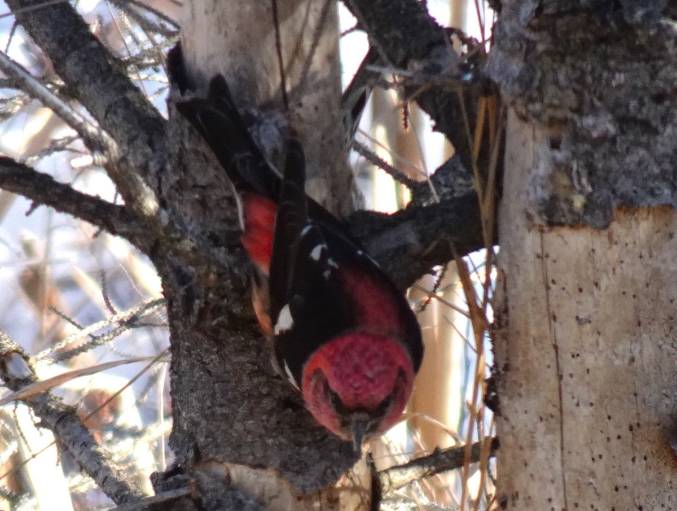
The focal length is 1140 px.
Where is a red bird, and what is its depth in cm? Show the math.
Pixel: (315, 287)
Edges: (209, 86), (388, 427)
Size in the image = sqrt((388 - 209)^2 + (427 - 86)^2) = 385 px
Actual size ≈ 14.5 cm
Distance from the camera = focal length * actual size / size in the image = 1140 * 14.5 / 385 = 42.9 cm
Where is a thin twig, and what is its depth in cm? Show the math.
Pixel: (431, 466)
Edges: (381, 483), (497, 442)
Size in the image = sqrt((497 - 381)^2 + (483 - 442)^2) = 123 px
Actual size ≈ 4.4 cm
Distance from the camera = focal length * actual size / size in the image = 1140 * 4.4 / 123 = 40.8 cm
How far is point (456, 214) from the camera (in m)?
0.398
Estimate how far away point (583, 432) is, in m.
0.336
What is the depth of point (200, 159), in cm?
40.9
